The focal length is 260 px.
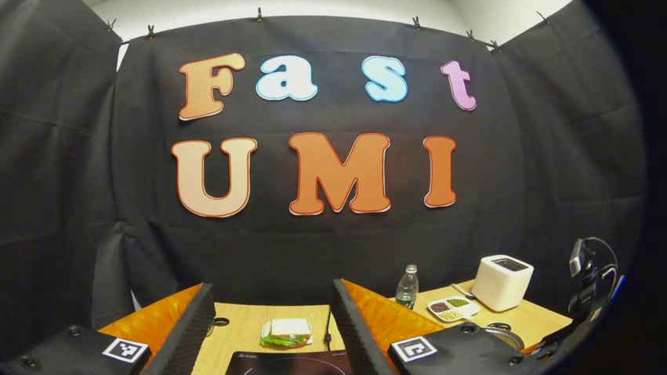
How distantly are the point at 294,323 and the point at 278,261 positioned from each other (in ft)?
0.951

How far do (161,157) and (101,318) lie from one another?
0.741 m

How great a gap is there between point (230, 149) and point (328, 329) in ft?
2.499

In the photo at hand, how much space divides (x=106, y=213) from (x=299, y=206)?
2.450 feet

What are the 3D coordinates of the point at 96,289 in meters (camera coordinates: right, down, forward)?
(-0.712, 0.401, 0.460)

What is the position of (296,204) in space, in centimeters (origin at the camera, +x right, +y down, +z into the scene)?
(-12.5, 6.8, 85.3)

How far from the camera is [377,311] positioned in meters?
0.109

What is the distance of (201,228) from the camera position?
0.795 metres

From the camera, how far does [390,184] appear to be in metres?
0.913

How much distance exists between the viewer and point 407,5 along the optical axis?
1.187 metres

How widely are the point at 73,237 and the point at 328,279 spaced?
2.905 ft

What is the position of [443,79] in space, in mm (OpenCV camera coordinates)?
(581, -575, 1055)

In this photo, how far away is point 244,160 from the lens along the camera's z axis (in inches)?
33.42

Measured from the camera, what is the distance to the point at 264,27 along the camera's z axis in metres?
0.952

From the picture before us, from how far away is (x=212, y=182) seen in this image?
2.707 ft

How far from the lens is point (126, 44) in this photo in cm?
77.5

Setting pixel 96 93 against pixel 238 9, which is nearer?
pixel 96 93

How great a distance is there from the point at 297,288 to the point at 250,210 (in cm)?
35.9

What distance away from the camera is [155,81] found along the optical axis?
0.828 meters
